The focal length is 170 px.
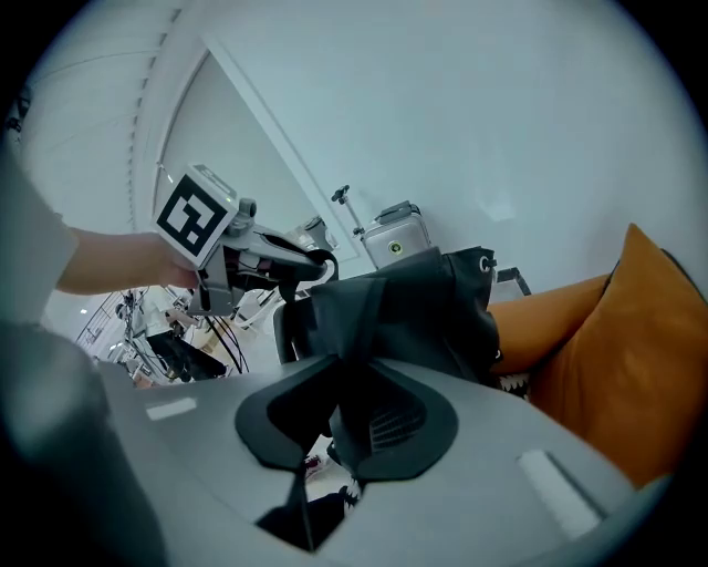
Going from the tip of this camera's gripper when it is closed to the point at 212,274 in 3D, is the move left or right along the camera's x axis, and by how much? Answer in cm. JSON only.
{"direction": "left", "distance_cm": 13.2}

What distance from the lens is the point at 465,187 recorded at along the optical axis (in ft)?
2.59

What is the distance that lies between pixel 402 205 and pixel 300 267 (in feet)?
2.86

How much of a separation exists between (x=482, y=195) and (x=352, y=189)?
31.36 inches

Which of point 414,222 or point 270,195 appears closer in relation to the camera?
point 414,222

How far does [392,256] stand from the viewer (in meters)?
0.90

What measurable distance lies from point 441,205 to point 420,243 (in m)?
0.35

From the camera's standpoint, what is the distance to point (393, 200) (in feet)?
3.21

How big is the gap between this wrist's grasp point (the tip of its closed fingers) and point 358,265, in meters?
1.32

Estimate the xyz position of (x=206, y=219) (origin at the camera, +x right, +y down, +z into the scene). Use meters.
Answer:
(-0.125, -0.051, 0.111)

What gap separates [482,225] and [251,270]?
1.21 meters

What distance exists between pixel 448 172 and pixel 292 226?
1366 mm

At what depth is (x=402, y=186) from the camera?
2.968ft

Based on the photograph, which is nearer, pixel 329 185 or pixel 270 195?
pixel 329 185

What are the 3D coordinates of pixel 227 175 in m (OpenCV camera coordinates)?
(-1.267, -1.056, 1.288)

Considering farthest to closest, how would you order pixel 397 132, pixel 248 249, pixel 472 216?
1. pixel 472 216
2. pixel 397 132
3. pixel 248 249

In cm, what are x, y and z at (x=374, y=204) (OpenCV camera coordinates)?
(13.9, -49.4, 102.9)

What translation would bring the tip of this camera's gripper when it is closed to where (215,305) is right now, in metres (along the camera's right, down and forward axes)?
(-0.154, -0.024, 0.056)

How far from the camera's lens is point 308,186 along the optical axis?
3.471 feet

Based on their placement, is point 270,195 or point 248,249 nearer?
point 248,249

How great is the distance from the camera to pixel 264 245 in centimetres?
17.2

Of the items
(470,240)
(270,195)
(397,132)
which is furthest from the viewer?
(270,195)

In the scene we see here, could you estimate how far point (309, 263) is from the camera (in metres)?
0.20

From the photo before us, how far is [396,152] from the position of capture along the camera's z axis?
783 mm

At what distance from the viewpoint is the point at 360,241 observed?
49.59 inches

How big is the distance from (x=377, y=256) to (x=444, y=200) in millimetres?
537
